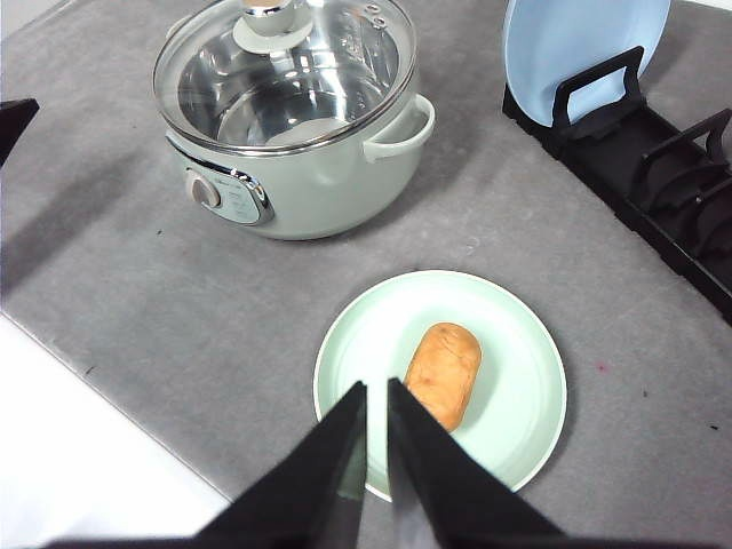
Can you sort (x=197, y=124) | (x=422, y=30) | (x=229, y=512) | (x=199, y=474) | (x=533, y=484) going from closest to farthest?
(x=229, y=512) → (x=533, y=484) → (x=199, y=474) → (x=197, y=124) → (x=422, y=30)

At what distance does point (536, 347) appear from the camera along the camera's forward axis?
0.431m

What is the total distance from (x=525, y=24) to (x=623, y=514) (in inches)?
16.75

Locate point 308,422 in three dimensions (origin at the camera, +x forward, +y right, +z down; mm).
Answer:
(432, -57, 125)

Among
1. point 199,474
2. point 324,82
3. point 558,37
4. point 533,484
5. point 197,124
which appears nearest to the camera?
point 533,484

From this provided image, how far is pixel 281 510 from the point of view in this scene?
0.238ft

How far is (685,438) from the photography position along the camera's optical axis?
400 mm

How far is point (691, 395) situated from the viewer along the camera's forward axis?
0.417 meters

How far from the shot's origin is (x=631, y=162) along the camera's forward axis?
53.0 cm

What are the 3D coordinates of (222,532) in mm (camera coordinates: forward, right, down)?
(68, -20, 34)

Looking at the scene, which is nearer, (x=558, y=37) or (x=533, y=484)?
(x=533, y=484)

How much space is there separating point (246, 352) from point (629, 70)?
47.9 centimetres

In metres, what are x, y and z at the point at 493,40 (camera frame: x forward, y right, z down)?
(0.667, 0.151, -0.299)

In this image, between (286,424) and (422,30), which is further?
(422,30)

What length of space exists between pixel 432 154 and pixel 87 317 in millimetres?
391

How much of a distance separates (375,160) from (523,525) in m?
0.394

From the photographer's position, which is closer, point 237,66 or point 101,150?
point 237,66

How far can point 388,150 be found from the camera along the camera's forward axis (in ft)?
1.404

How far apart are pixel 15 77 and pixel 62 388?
0.502m

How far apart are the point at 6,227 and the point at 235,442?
0.379 metres

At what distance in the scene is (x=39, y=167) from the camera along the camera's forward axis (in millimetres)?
619

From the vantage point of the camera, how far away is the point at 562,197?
528 mm

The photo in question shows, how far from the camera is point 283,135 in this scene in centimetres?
57.9
